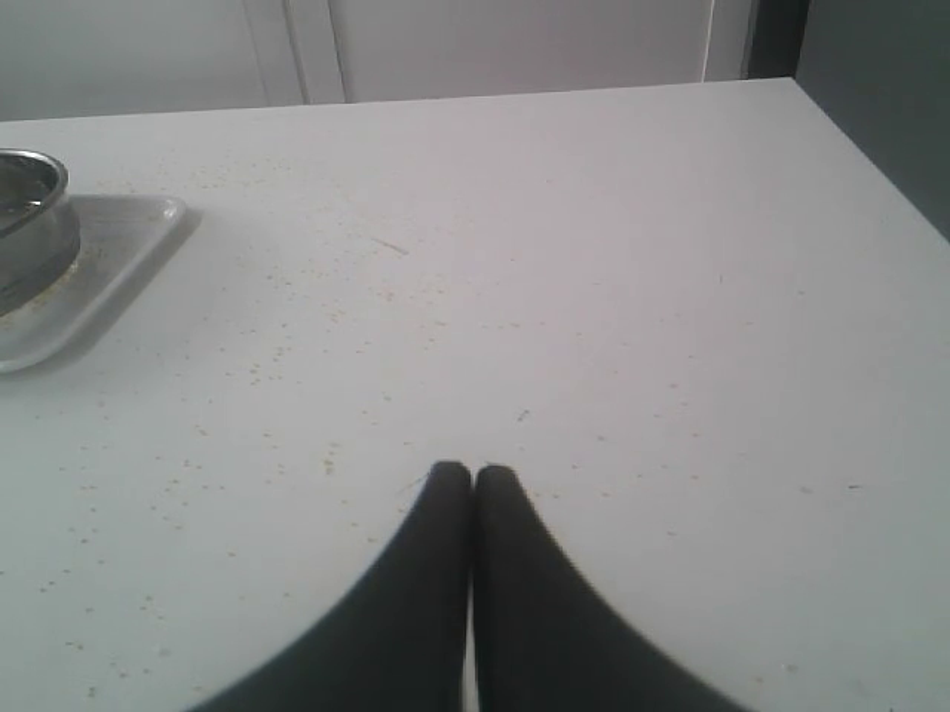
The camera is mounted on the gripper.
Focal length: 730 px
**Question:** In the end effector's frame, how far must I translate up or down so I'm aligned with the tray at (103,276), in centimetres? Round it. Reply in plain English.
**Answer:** The TCP, moving up or down in the end effector's frame to center on the tray at (103,276), needs to go 7 cm down.

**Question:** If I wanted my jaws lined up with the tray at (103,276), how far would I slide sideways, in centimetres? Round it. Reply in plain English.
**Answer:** The left/right displacement of the tray at (103,276) relative to the tool tip is 23 cm to the left.

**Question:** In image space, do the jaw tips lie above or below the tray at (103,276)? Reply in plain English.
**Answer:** In the photo, the jaw tips are below the tray at (103,276).

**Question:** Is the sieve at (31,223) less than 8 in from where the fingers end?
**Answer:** No

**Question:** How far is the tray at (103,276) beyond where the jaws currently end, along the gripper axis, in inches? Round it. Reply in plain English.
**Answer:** The approach-axis offset between the TCP and the tray at (103,276) is 14 in.

